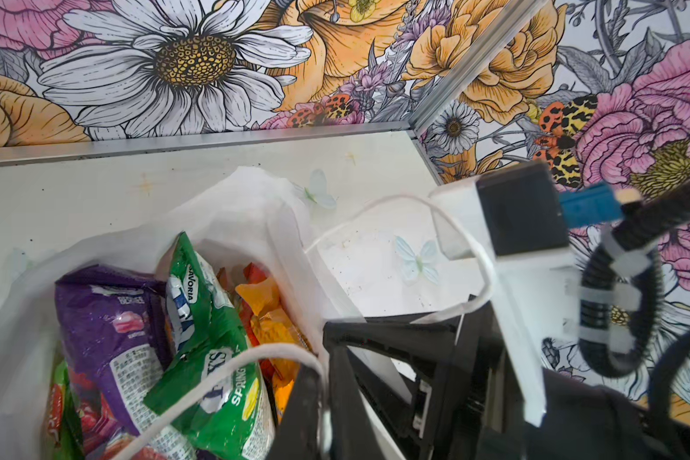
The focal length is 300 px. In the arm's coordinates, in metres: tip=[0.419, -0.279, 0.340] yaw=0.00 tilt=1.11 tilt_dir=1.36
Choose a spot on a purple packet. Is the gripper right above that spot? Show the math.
Purple packet: at (117, 350)
Where the gripper would land: (212, 407)
Offset right in the image ≈ -0.080 m
Offset up in the image ≈ 0.022 m
Image right, in the arm's axes = (cos(yaw), sin(yaw)) = (cos(0.00), sin(0.00)) = (1.000, 0.000)
Image up, in the arm's axes = (-sin(yaw), cos(yaw)) = (0.000, 1.000)
Move = offset right × image right + offset up × image up = -0.080 × (1.000, 0.000) + 0.022 × (0.000, 1.000) = (-0.080, 0.022) m
Goal = tip + move = (0.419, -0.279) + (-0.080, 0.022) = (0.339, -0.257) m
Length of the move = √((-0.080)² + 0.022²) = 0.083 m
Lined up (within 0.02 m)? 0.083 ≥ 0.02, so no
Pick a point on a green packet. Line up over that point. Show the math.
Green packet: at (228, 425)
Where the gripper would land: (212, 407)
Offset right in the image ≈ -0.010 m, ignoring height (the point only appears right of the landing spot because of the viewpoint)
Offset up in the image ≈ -0.014 m
Image right, in the arm's axes = (cos(yaw), sin(yaw)) = (cos(0.00), sin(0.00)) = (1.000, 0.000)
Image up, in the arm's axes = (-sin(yaw), cos(yaw)) = (0.000, 1.000)
Move = offset right × image right + offset up × image up = -0.010 × (1.000, 0.000) + (-0.014) × (0.000, 1.000) = (-0.010, -0.014) m
Goal = tip + move = (0.419, -0.279) + (-0.010, -0.014) = (0.409, -0.293) m
Length of the move = √((-0.010)² + (-0.014)²) = 0.017 m
Lined up to begin with (within 0.02 m)? 0.017 < 0.02, so yes
